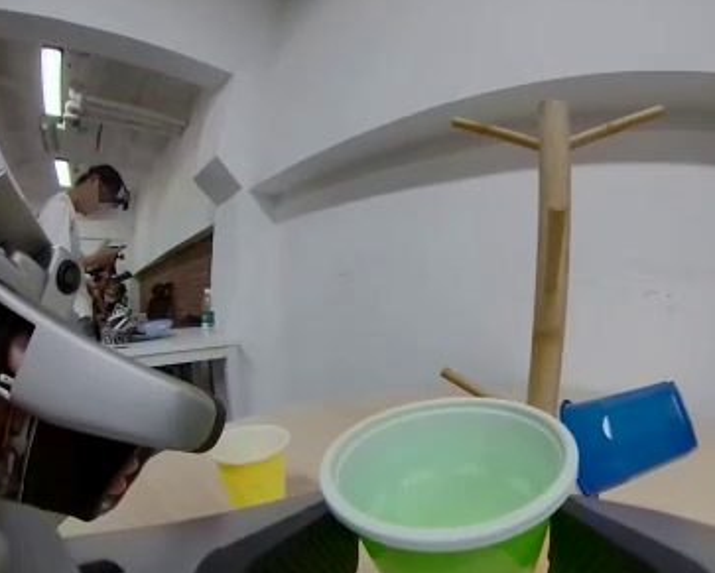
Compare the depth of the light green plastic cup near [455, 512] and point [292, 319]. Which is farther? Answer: Point [292, 319] is deeper.
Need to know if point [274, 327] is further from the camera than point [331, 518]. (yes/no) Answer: Yes
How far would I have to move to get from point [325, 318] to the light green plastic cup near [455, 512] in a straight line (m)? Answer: Straight line: 1.219 metres.
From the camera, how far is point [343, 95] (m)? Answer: Roughly 1.072 metres from the viewpoint.
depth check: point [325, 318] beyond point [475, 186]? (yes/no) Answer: Yes
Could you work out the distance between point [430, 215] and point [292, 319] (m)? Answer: Somewhere around 0.861 metres.
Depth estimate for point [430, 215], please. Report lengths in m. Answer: Depth: 0.943 metres.
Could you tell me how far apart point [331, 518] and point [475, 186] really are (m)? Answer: It comes to 0.915 metres.
